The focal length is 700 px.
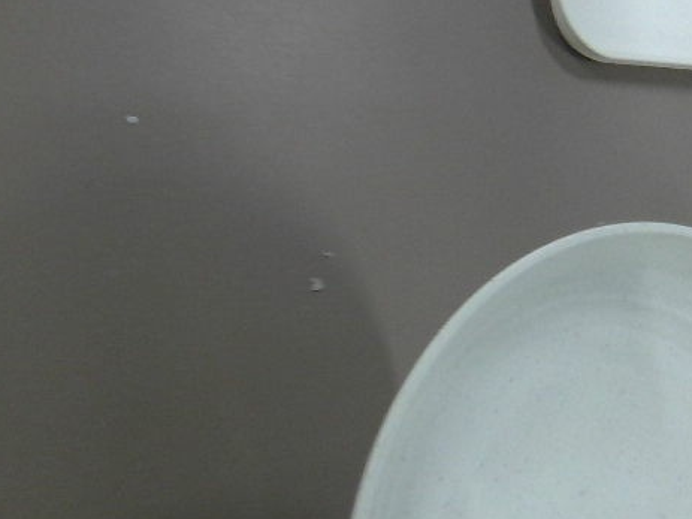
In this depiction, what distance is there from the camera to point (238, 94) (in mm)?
295

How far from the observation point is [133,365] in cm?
25.1

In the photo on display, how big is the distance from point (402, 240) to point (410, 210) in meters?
0.015

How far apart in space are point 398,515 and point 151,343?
11.9 centimetres

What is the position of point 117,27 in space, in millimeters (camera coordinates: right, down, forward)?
(-93, -95, 279)

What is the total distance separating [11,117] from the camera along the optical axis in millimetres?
252

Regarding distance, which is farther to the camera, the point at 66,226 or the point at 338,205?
the point at 338,205

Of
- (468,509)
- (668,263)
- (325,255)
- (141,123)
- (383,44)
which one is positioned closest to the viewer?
(468,509)

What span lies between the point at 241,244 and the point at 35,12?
121mm

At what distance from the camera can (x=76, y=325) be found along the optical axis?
24.6cm

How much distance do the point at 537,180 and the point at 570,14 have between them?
9.2cm

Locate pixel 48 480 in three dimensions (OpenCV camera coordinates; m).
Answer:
(-0.102, 0.076, 0.231)

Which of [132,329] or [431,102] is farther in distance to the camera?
[431,102]

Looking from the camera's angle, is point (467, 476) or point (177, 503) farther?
point (177, 503)

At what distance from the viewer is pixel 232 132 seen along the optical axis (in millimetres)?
290

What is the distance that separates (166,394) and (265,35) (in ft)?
0.531

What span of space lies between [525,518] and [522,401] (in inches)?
1.26

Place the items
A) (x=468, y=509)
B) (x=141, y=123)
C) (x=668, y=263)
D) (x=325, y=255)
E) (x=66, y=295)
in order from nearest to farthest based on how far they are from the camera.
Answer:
(x=468, y=509)
(x=668, y=263)
(x=66, y=295)
(x=141, y=123)
(x=325, y=255)

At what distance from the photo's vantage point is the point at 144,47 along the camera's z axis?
282 millimetres

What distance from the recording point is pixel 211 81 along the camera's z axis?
29.2cm

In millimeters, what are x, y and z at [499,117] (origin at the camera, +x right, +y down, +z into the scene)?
(77, -71, 355)

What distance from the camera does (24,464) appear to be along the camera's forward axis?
22.9 centimetres

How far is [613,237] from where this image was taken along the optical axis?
0.206 meters
